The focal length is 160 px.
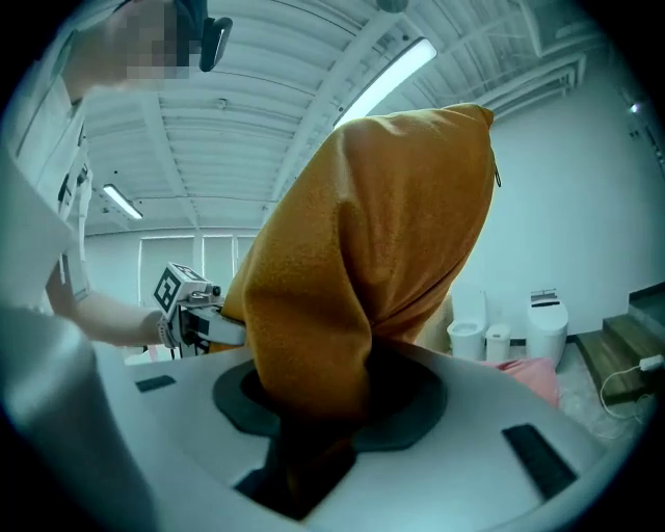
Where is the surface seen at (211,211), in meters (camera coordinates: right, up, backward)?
(-2.642, 1.024, -2.843)

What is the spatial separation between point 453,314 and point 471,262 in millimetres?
659

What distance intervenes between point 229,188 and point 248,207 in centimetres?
74.6

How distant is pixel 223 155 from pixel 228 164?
186 mm

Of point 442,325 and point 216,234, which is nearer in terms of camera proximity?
point 442,325

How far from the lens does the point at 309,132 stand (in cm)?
144.8

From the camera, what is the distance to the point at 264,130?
4.799 ft

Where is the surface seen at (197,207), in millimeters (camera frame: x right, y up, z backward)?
(-2774, 1053, -2555)

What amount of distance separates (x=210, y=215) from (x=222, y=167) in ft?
5.570

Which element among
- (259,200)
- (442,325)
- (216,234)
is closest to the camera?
(442,325)

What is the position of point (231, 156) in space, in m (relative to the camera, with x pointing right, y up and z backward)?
(-1.381, 1.389, -1.689)

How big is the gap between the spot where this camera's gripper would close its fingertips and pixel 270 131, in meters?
2.223

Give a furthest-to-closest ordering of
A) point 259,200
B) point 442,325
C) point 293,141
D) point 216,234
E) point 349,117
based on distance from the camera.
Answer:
point 216,234 > point 259,200 > point 293,141 > point 442,325 > point 349,117

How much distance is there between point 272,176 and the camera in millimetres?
2315

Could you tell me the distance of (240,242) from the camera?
11.890ft

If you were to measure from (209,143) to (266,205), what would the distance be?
154.2cm

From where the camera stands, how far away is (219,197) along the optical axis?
236.3 cm

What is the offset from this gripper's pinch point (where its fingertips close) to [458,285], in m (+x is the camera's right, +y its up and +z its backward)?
(1.521, -0.270, -1.471)

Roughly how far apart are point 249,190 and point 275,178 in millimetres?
589

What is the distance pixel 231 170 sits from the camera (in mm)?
1953

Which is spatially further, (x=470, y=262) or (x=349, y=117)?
(x=470, y=262)

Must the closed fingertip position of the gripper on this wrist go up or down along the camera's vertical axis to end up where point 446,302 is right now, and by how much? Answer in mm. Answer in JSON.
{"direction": "down", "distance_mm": 459}

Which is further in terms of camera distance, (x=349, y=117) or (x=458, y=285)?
(x=458, y=285)

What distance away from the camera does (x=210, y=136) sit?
4.216 ft

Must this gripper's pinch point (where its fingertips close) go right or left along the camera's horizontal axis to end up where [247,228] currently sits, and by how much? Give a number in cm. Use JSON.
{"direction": "left", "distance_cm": 215.3}

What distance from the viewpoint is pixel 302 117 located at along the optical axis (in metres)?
1.408

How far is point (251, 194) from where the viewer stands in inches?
105.43
